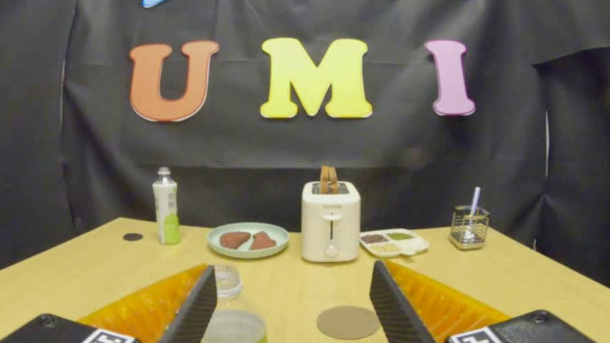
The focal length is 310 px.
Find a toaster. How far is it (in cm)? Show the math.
Location: (329, 208)
Edge pixels: (301, 222), (359, 222)
Apparent size = 359 - 301 = 58 px
True size: about 11.8 cm
Distance = focal length * true size / apparent size = 310 * 11.8 / 58 = 63.1 cm
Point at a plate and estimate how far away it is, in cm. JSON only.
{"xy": [252, 227], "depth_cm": 81.1}
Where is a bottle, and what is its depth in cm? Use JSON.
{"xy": [162, 187], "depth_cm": 66.4}
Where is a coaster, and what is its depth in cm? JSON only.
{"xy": [346, 322], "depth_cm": 37.8}
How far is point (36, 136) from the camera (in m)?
0.715
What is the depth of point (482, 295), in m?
0.393
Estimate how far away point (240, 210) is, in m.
0.904
